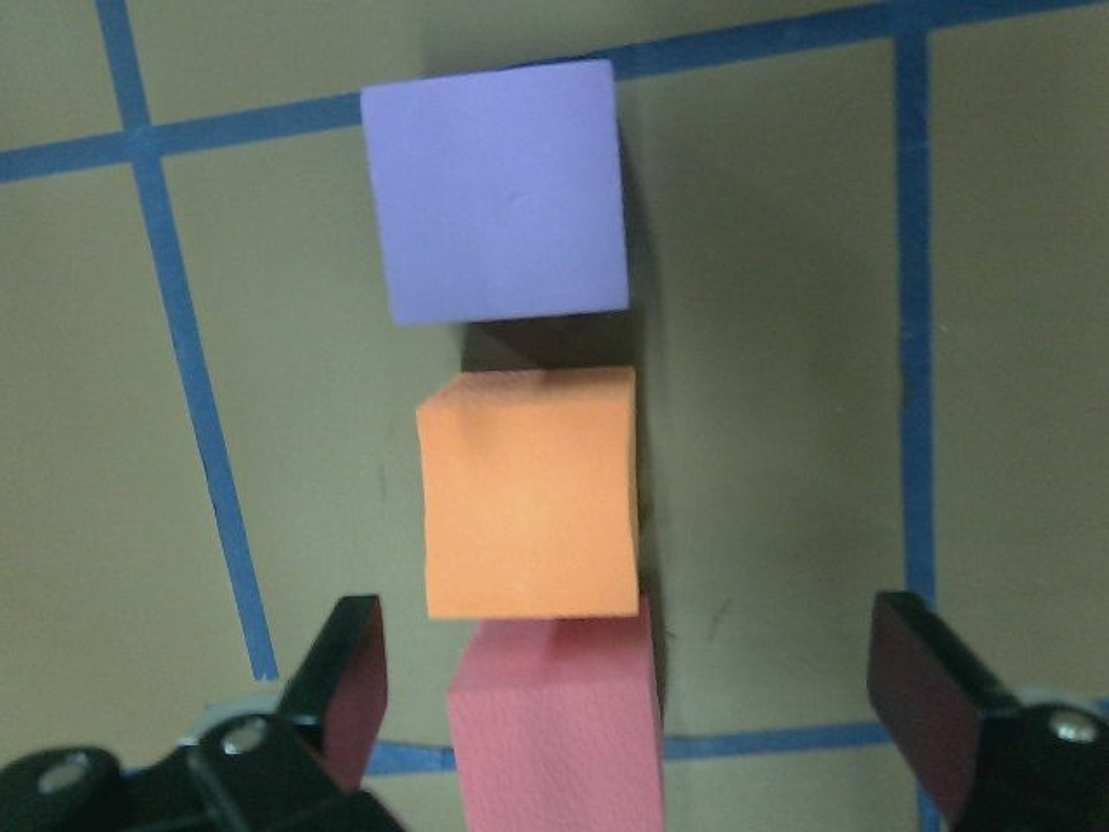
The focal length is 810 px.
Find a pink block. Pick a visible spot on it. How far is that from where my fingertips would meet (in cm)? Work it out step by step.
Where the fingertips would meet: pixel (627, 610), depth ~ 15.9 cm
Pink block: pixel (551, 701), depth ~ 23.5 cm
Ahead = object depth - fingertip depth = 23.5 - 15.9 = 7.6 cm
Right of the fingertips ~ -1.6 cm
Down from the fingertips ~ 4.5 cm
Total distance = sqrt(ahead**2 + right**2 + down**2) = sqrt(7.6**2 + (-1.6)**2 + 4.5**2) = 9.0 cm
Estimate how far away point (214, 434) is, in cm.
28.2
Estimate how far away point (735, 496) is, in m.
0.27
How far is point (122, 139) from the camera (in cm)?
26.1
